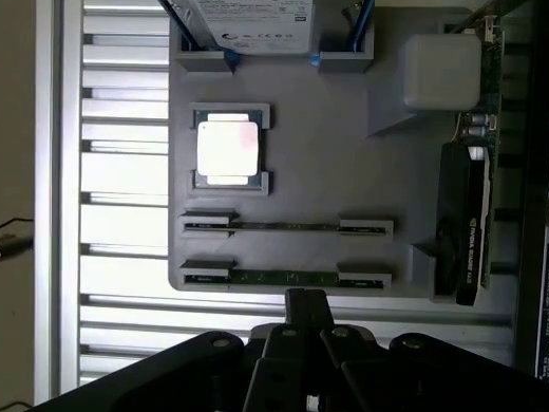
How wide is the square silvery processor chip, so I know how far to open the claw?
42 mm
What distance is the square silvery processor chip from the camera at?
290 mm
